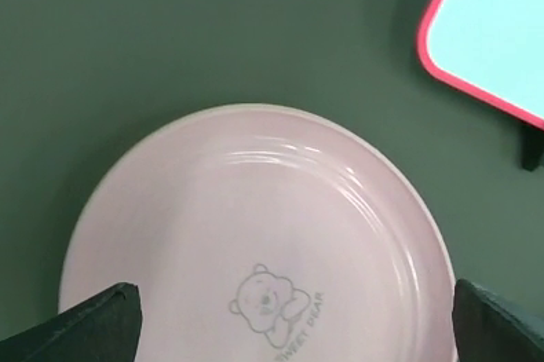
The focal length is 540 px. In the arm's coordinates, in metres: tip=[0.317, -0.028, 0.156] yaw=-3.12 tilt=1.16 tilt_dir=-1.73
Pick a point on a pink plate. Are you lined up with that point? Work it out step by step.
Pink plate: pixel (258, 322)
Going straight down, the gripper lands at: (194, 323)
Error right in the image ≈ 0.033 m
Error up in the image ≈ 0.002 m
Image right, in the arm's axes = (cos(yaw), sin(yaw)) = (cos(-3.12), sin(-3.12)) = (-1.000, -0.022)
Image up, in the arm's axes = (-sin(yaw), cos(yaw)) = (0.022, -1.000)
Move = error right × image right + error up × image up = 0.033 × (-1.000, -0.022) + 0.002 × (0.022, -1.000) = (-0.033, -0.003) m
Target = tip + move = (0.317, -0.028) + (-0.033, -0.003) = (0.284, -0.031) m
Distance to move = √((-0.033)² + (-0.003)²) = 0.033 m
Lined up (within 0.02 m)? 0.033 ≥ 0.02, so no
